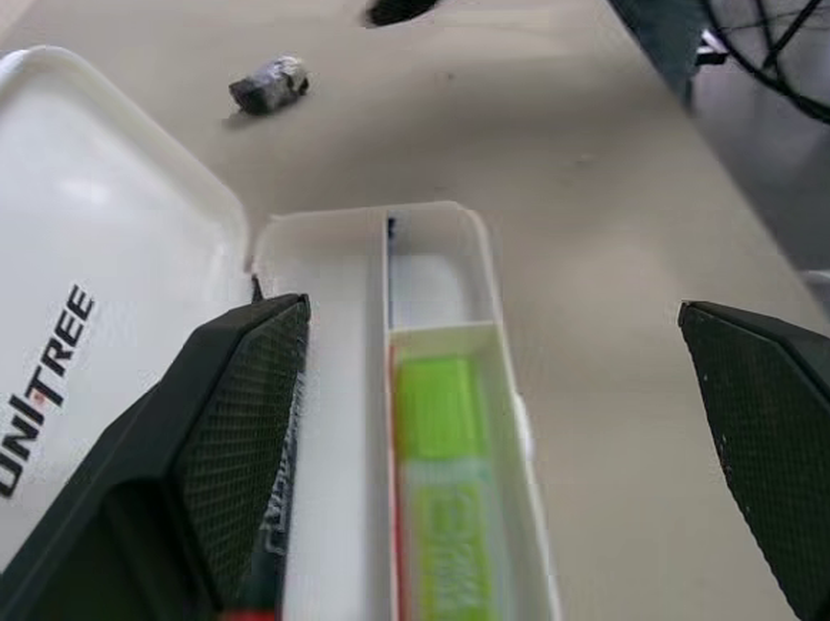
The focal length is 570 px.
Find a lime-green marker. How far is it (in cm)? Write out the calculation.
Position in the image: (452, 550)
Edge pixels: (400, 492), (495, 487)
Apparent size = √((495 - 400)² + (492 - 487)²) = 95 px
Real size ≈ 2.6 cm
Distance from the camera = focal length · real size / apparent size = 570 · 2.6 / 95 = 15.6 cm
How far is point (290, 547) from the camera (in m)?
0.150
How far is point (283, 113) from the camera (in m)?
0.287
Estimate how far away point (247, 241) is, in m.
0.213
